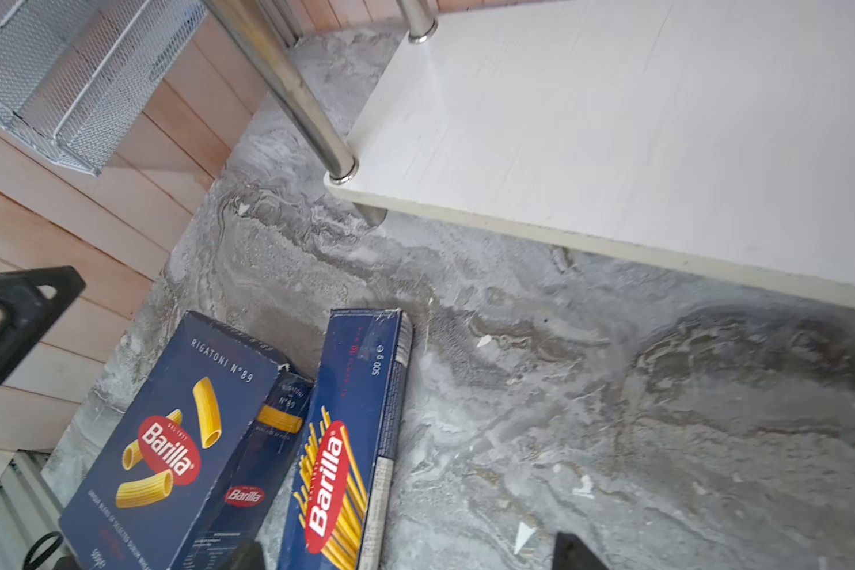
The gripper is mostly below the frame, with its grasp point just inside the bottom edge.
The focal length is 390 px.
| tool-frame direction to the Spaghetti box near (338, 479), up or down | down |
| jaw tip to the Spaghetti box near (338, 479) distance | 185 mm |
